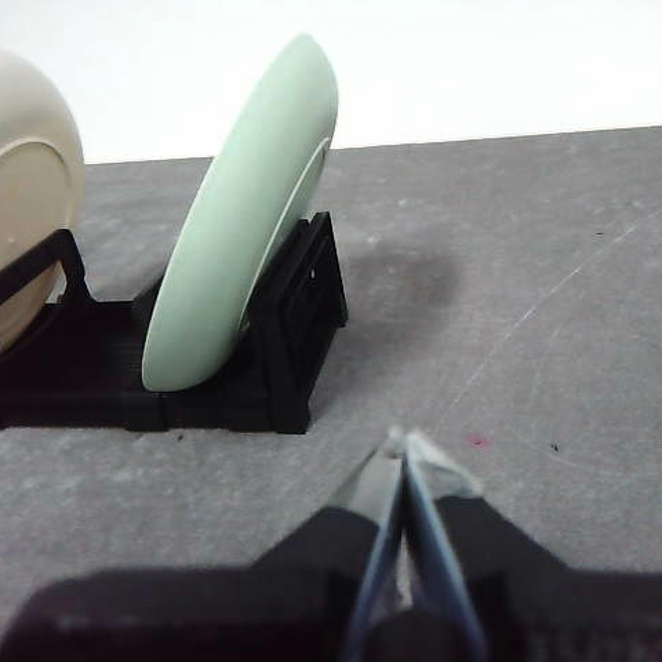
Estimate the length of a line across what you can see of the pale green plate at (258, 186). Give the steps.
Physical span: about 17.5 cm
Opposite edges: (154, 389), (325, 58)
Apparent span = sqrt((325 - 154)^2 + (389 - 58)^2) = 373 px
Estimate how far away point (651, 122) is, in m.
0.711
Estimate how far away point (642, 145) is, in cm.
65.7
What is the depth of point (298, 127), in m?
0.264
